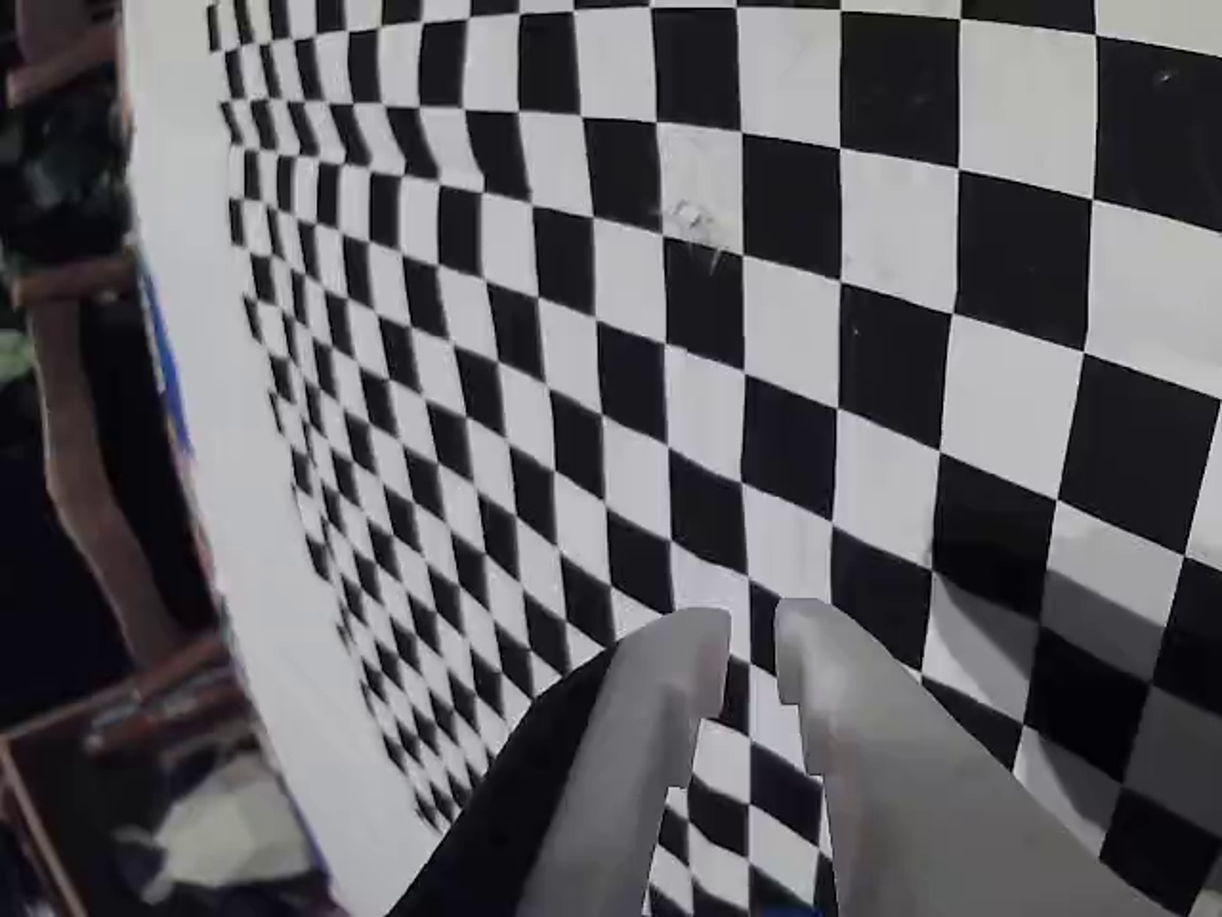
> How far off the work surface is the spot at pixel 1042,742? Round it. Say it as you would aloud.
Zero inches.
